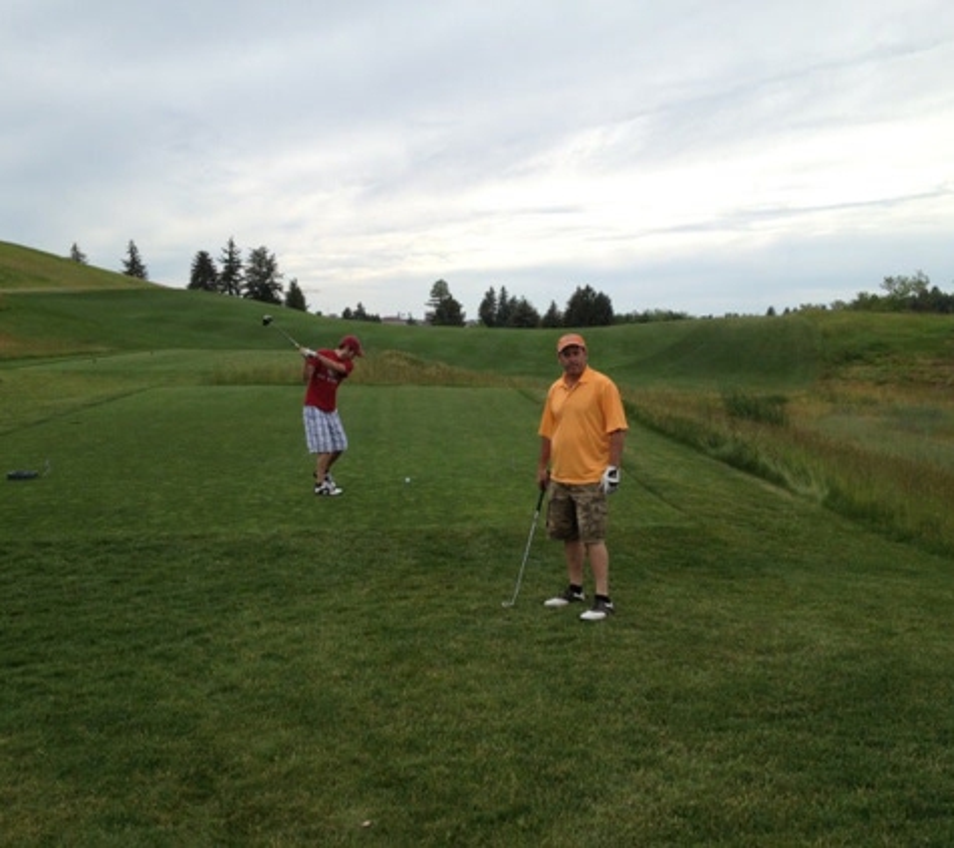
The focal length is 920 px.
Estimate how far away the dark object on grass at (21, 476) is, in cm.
1057.8
